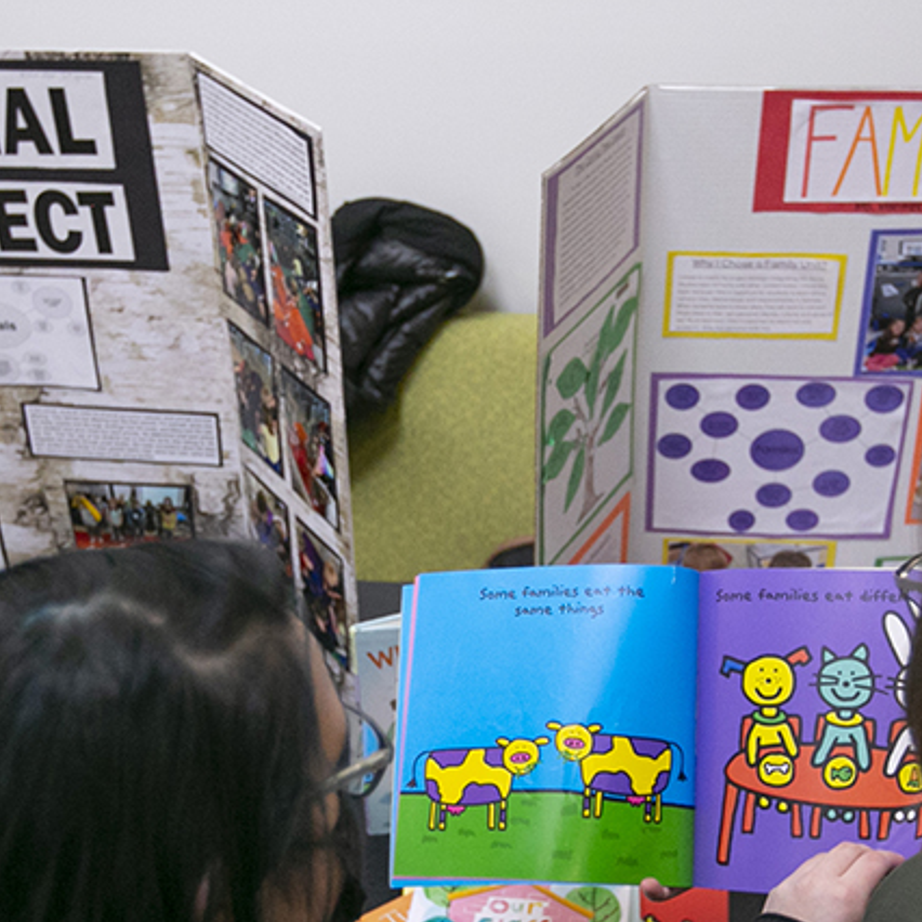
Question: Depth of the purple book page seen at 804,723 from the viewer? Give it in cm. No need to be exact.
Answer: 144 centimeters

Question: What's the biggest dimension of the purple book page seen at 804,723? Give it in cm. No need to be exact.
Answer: 22 centimeters

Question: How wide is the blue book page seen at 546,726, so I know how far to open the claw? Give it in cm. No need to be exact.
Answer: 22 centimeters

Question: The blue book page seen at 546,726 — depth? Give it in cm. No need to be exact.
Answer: 143 centimeters

